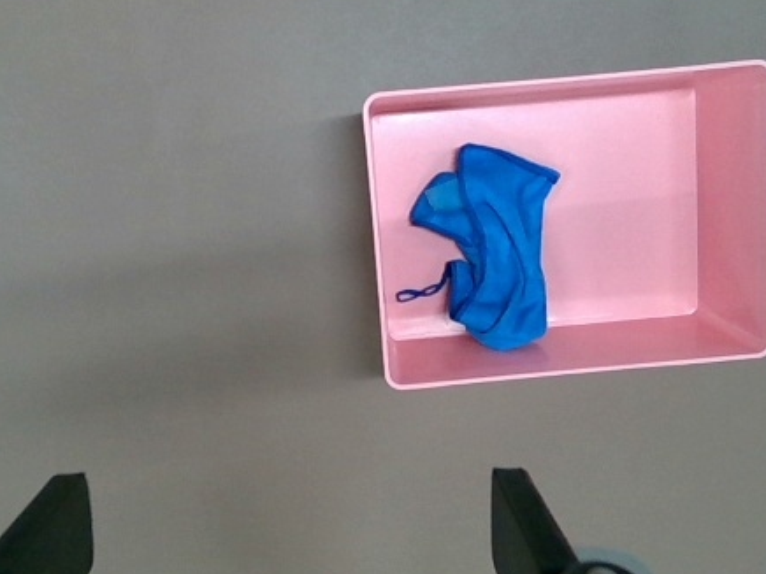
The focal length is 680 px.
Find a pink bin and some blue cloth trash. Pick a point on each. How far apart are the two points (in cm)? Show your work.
Pink bin: pixel (657, 223), depth ≈ 63.9 cm
Blue cloth trash: pixel (485, 206), depth ≈ 60.8 cm
Difference across the image ≈ 17.1 cm
Depth difference = 63.9 - 60.8 = 3.1 cm
Total distance = √(difference across the image² + depth difference²) = √(17.1² + 3.1²) = 17.4 cm
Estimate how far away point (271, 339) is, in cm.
65.9
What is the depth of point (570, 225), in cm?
64.0
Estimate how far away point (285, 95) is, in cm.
62.3
